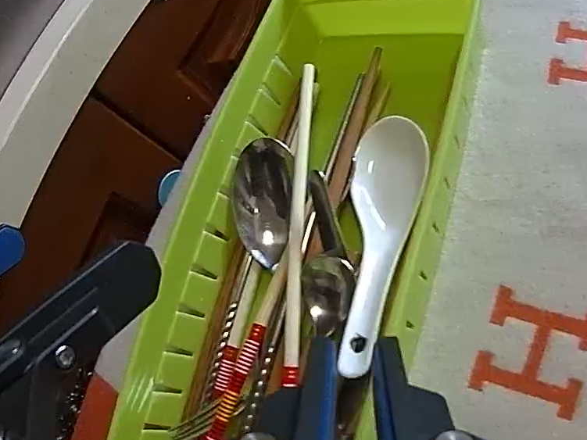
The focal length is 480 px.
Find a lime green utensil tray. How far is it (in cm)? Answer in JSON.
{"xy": [420, 14], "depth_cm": 24.1}
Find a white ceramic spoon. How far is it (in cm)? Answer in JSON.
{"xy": [390, 159], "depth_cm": 22.0}
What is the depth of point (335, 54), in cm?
27.2
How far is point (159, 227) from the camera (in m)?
0.28
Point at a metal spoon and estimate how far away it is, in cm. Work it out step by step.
Location: (264, 166)
Edges: (256, 262), (265, 137)
Span in pixels = √((265 − 256)² + (262 − 137)²) = 125 px
Actual span ≈ 6.1 cm
Depth = focal length × actual span / span in pixels = 480 × 6.1 / 125 = 23.4 cm
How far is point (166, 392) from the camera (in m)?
0.21
